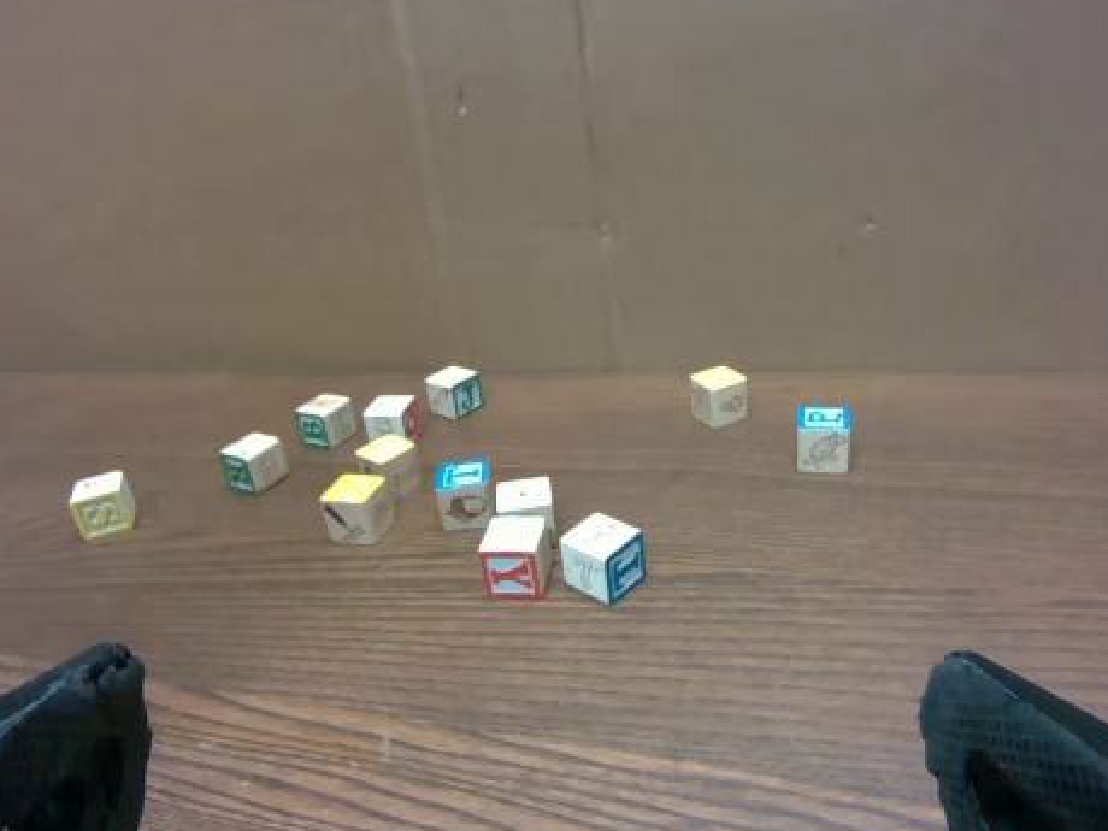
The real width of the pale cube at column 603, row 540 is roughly 5 centimeters.
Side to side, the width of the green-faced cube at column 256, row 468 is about 4 centimeters.
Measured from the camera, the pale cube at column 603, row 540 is 39 centimeters away.
